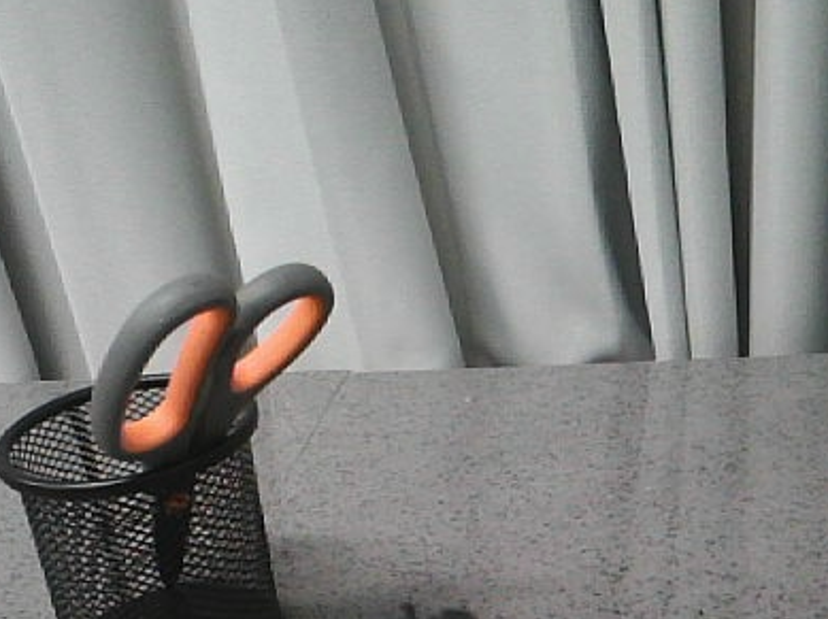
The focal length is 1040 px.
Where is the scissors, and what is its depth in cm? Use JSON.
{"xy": [218, 377], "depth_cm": 30.9}
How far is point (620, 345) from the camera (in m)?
0.646
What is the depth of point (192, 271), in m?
0.660
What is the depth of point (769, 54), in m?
0.530
